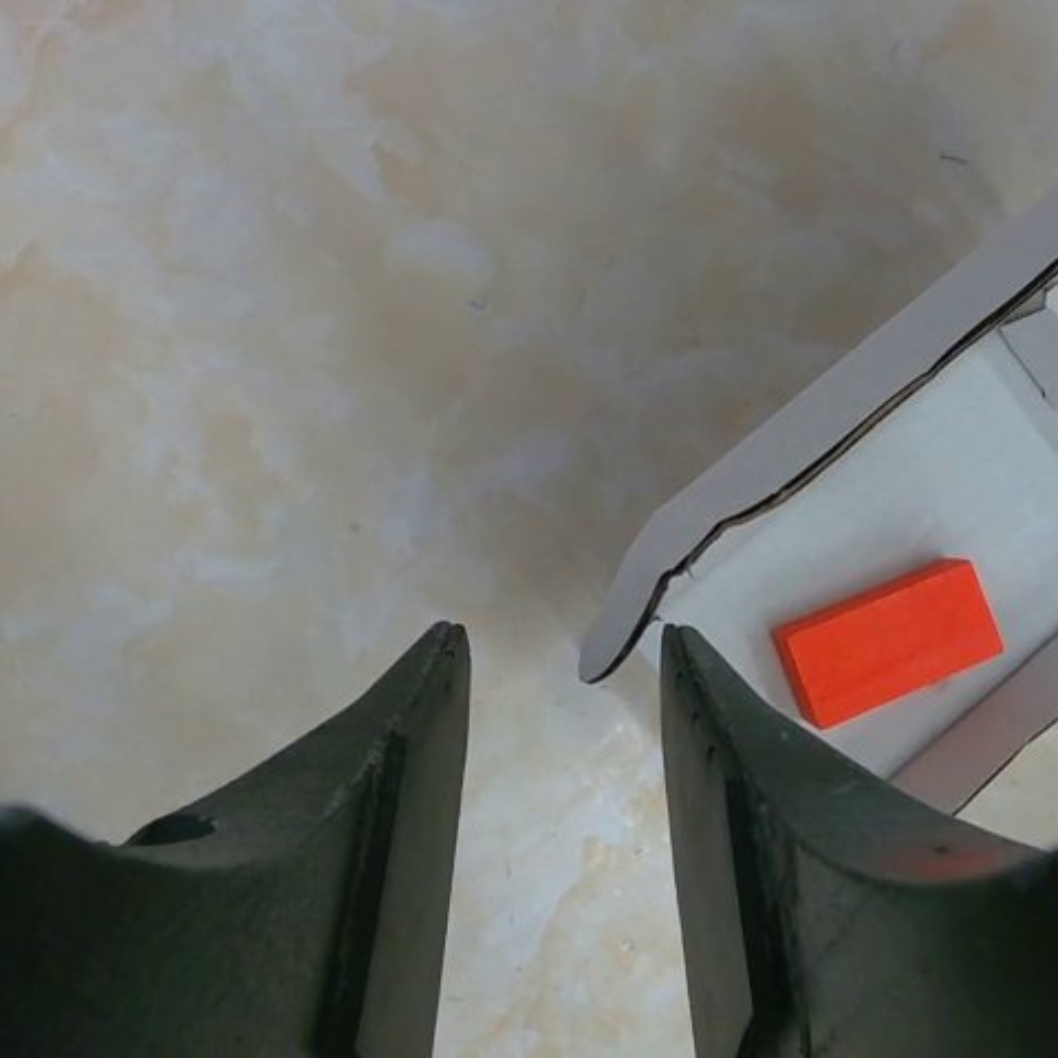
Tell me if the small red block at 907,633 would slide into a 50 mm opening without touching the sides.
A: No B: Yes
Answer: B: Yes
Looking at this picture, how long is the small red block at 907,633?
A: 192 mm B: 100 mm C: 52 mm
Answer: C: 52 mm
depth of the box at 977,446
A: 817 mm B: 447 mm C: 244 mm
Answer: C: 244 mm
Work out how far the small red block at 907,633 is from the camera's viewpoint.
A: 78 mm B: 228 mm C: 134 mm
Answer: B: 228 mm
